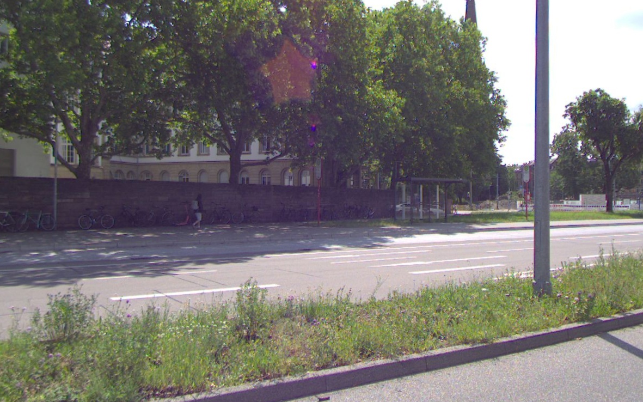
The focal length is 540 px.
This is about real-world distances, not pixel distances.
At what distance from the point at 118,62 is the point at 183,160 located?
160 ft

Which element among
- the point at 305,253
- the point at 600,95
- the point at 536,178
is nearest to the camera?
the point at 536,178

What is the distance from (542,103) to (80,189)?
21.7 m

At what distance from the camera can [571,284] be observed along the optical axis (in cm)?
730

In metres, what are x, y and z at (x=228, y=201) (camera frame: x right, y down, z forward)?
(-5.32, 0.05, 30.45)

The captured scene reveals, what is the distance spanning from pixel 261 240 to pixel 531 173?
14.3 metres

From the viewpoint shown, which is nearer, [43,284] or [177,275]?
[43,284]

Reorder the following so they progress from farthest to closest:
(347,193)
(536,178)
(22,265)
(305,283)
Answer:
1. (347,193)
2. (22,265)
3. (305,283)
4. (536,178)

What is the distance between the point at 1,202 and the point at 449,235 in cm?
1895

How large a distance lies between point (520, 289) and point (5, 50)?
68.8 feet

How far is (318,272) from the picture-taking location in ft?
36.3

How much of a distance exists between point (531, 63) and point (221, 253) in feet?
36.6

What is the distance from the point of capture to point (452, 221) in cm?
2924

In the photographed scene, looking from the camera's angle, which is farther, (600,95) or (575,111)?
(575,111)

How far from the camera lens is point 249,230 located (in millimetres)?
22853

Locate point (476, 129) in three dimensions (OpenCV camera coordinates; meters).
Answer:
(14.35, -6.43, 50.06)

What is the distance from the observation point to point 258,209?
32236 millimetres

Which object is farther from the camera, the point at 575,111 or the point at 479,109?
the point at 575,111

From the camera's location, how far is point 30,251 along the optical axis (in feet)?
53.6

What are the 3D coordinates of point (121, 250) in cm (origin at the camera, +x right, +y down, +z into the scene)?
(-639, 151, 1704)

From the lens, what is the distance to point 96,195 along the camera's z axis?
2460 centimetres

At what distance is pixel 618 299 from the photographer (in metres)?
6.80

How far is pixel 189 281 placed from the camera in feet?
32.6
